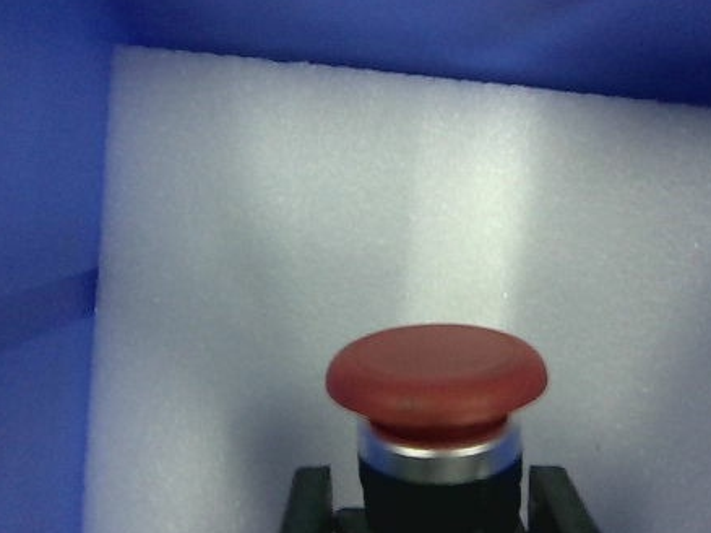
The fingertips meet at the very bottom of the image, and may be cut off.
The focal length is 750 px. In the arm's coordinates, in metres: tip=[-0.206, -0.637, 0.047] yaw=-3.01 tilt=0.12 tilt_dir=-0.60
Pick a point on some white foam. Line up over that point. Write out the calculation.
White foam: at (682, 255)
Going straight down, the gripper lands at: (428, 512)
Error right in the picture ≈ 0.057 m
Error up in the picture ≈ 0.053 m
Picture right, in the arm's axes = (cos(yaw), sin(yaw)) = (cos(-3.01), sin(-3.01)) = (-0.991, -0.131)
Picture up, in the arm's axes = (-sin(yaw), cos(yaw)) = (0.131, -0.991)
Move = error right × picture right + error up × picture up = 0.057 × (-0.991, -0.131) + 0.053 × (0.131, -0.991) = (-0.050, -0.060) m
New position = tip + move = (-0.206, -0.637) + (-0.050, -0.060) = (-0.256, -0.697) m
Length of the move = √((-0.050)² + (-0.060)²) = 0.078 m
Lined up before moving (within 0.02 m)? 0.078 ≥ 0.02, so no
